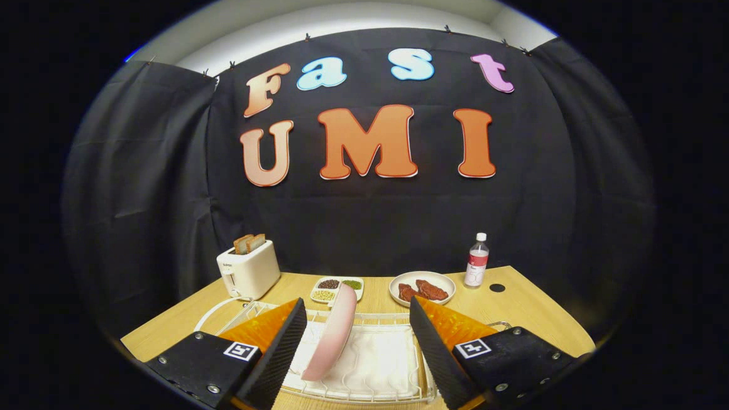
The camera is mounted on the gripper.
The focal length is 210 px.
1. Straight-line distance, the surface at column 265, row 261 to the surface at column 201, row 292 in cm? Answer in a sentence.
The surface at column 265, row 261 and the surface at column 201, row 292 are 29.6 centimetres apart.
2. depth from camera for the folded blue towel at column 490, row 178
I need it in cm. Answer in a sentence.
I don't see any folded blue towel in this image.
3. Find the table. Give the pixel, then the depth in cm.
column 513, row 302, 38.6 centimetres
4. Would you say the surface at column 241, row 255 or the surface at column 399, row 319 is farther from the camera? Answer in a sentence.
Comparing the surface at column 241, row 255 with the surface at column 399, row 319, the object at greater depth is the surface at column 241, row 255.
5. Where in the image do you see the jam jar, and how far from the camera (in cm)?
There isn't a jam jar in this view.
